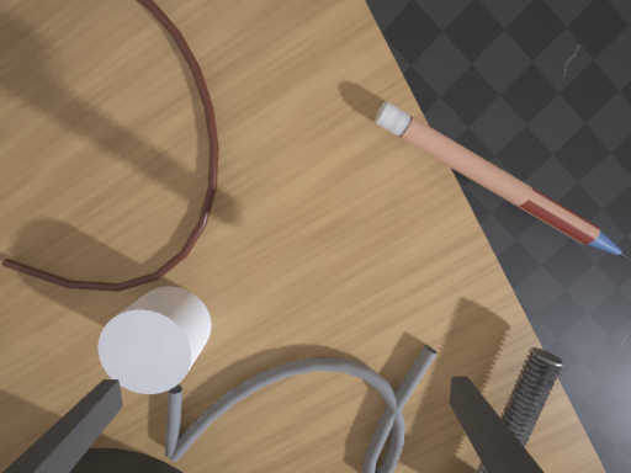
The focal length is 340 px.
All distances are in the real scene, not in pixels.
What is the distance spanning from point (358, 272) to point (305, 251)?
23mm

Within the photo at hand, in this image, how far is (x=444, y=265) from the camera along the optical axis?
5.38 inches

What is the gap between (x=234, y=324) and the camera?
0.465 ft

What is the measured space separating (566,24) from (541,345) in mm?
127

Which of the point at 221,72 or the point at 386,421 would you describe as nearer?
the point at 221,72

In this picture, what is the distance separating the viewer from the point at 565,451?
0.507 feet

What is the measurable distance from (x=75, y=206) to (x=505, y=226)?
172mm

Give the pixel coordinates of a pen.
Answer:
(492, 177)

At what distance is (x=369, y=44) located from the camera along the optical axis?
0.120 metres

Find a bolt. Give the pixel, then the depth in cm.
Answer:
[529, 394], 13.2 cm

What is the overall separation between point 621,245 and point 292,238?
0.443 feet

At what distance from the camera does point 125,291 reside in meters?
0.139

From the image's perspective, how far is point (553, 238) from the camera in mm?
137

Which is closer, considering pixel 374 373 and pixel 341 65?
pixel 341 65

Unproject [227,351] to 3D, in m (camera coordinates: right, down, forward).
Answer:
(-0.038, 0.050, 0.144)

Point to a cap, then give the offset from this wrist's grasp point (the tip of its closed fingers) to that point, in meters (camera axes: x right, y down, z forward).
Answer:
(155, 340), offset (-0.046, -0.011, 0.015)

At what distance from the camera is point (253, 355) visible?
0.145 m

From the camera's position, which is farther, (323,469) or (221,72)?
(323,469)

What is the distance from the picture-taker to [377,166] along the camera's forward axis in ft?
0.423

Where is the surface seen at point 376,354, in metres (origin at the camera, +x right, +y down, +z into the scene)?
(0.026, 0.051, 0.145)
